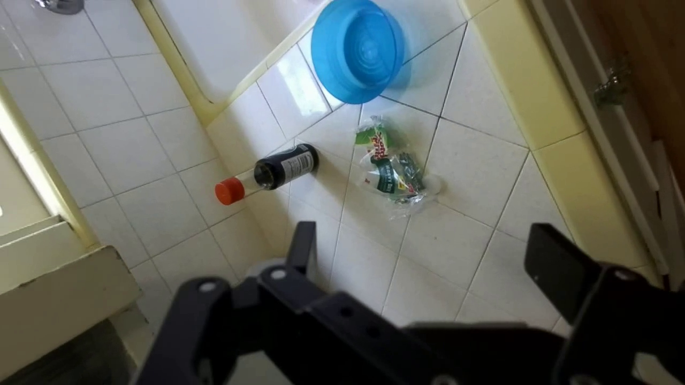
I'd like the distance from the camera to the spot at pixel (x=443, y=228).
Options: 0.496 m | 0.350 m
0.496 m

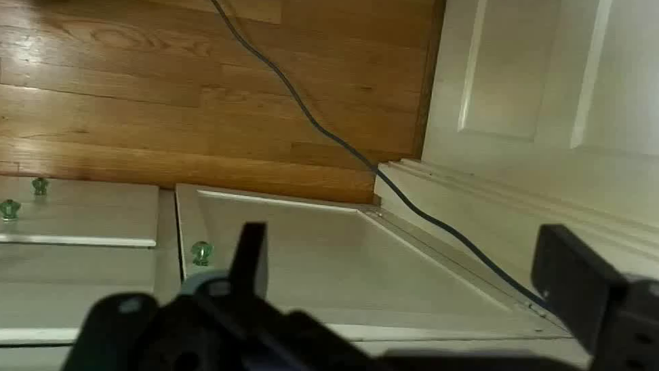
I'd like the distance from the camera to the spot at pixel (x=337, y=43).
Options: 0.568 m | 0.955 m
0.955 m

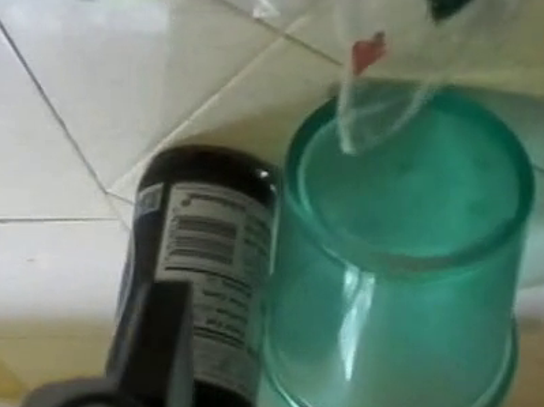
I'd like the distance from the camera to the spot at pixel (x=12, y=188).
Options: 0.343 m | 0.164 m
0.343 m

